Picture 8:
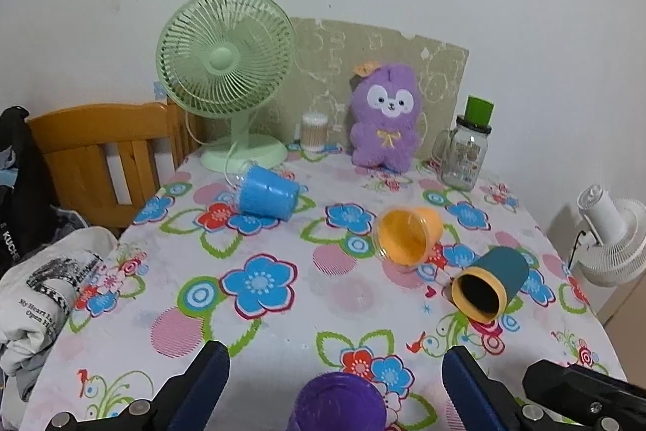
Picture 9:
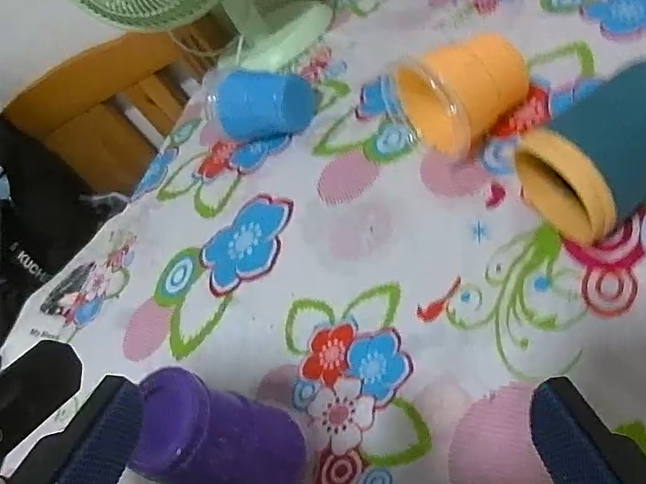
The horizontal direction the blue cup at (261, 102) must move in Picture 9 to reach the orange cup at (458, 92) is right.
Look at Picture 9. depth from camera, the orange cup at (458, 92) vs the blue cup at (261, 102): closer
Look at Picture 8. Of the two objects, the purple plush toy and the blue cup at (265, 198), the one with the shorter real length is the blue cup.
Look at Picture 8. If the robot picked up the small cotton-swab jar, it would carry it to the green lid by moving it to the right in the frame.
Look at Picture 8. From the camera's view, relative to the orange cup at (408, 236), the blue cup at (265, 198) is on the left.
